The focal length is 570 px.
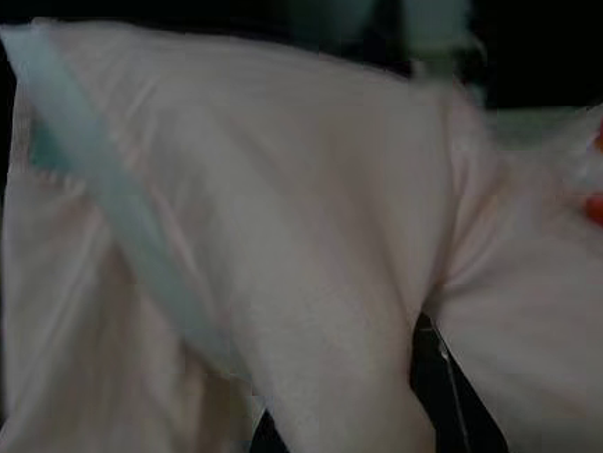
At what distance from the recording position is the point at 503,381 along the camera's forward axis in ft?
0.32

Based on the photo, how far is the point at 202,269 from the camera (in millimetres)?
88

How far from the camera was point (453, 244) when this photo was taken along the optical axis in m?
0.11

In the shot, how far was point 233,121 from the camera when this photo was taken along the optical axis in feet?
0.34

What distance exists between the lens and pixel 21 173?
199 millimetres

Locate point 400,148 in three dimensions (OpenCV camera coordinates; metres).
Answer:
(0.020, -0.016, 0.119)

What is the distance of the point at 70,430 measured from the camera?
15.6 cm

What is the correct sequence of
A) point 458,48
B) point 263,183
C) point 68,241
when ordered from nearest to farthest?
point 263,183 < point 68,241 < point 458,48

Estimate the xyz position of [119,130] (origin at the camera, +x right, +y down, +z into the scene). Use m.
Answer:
(-0.037, -0.019, 0.118)

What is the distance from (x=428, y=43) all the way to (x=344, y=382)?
3.154 ft

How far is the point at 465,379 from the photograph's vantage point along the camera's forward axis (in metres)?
0.07

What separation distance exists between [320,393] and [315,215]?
0.093 ft

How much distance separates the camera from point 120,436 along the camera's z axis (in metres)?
0.16

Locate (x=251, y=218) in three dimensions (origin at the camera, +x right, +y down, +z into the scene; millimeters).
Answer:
(-7, -1, 82)

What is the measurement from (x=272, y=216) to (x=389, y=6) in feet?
2.90

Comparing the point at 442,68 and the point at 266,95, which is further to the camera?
the point at 442,68

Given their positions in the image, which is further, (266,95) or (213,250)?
(266,95)

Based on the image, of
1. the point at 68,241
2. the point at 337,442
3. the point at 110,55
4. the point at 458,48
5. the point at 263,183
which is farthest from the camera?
the point at 458,48

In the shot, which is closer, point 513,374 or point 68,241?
point 513,374

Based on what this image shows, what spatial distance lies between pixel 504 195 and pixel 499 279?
0.02 m

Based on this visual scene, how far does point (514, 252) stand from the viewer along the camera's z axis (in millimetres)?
119

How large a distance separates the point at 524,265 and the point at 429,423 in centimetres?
6.0

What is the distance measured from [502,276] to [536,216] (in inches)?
0.86
